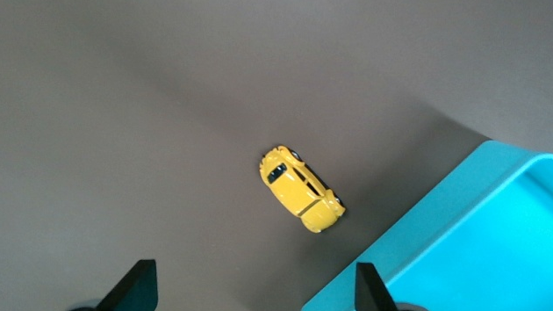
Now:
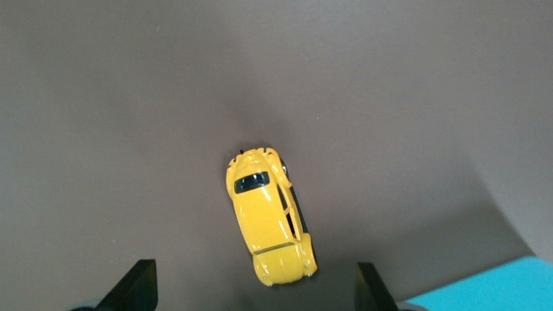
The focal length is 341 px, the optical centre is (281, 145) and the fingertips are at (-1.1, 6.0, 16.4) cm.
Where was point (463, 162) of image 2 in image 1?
[410, 97]
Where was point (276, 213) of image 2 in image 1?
[300, 185]
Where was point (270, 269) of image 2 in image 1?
[314, 221]
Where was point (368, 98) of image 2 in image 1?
[329, 84]
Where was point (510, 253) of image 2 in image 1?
[472, 144]
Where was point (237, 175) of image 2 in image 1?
[267, 172]
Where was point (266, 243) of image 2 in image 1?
[303, 206]
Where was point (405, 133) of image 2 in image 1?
[363, 96]
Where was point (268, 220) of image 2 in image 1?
[298, 191]
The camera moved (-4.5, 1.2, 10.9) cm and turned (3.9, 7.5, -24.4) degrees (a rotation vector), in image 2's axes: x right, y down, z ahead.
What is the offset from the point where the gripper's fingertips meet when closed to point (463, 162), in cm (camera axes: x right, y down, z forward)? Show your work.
In image 1: (410, 97)
Lens distortion: small
Corrected for the turn = (410, 97) rotated by (-3.9, -7.5, 24.4) degrees = (365, 167)
Shift in x = 365 − 463 = -98 px
Pixels from centre = 365 − 281 = 84 px
Depth = (focal length × move right − pixels from centre × move ahead) / shift = (341 × (-4.5) − 84 × 10.9) / (-98) = (-1534.5 − 915.6) / (-98) = -2450.1 / (-98) = 25.0 cm
Right of the camera ≈ 13.5 cm
Down from the camera ≈ 1.3 cm
Offset = (right, down, depth) − fingertips = (13.5, 1.3, 25.0) − (-1.1, 6.0, 16.4) = (14.6, -4.7, 8.6) cm
Between the fingers? no
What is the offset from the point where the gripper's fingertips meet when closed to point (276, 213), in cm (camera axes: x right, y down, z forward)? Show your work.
In image 1: (300, 185)
Lens distortion: small
Corrected for the turn = (300, 185) rotated by (-3.9, -7.5, 24.4) degrees = (233, 203)
Shift in x = 233 − 276 = -43 px
Pixels from centre = 233 − 281 = -48 px
Depth = (focal length × move right − pixels from centre × move ahead) / shift = (341 × (-4.5) − (-48) × 10.9) / (-43) = (-1534.5 − (-523.2)) / (-43) = -1011.3 / (-43) = 23.5 cm
Right of the camera = (x − centre x) × depth / focal length = (276 − 281) × 23.5 / 341 = -0.3 cm
Down from the camera = (y − centre y) × depth / focal length = (213 − 145) × 23.5 / 341 = 4.7 cm
Offset = (right, down, depth) − fingertips = (-0.3, 4.7, 23.5) − (-1.1, 6.0, 16.4) = (0.8, -1.3, 7.1) cm
Between the fingers? no
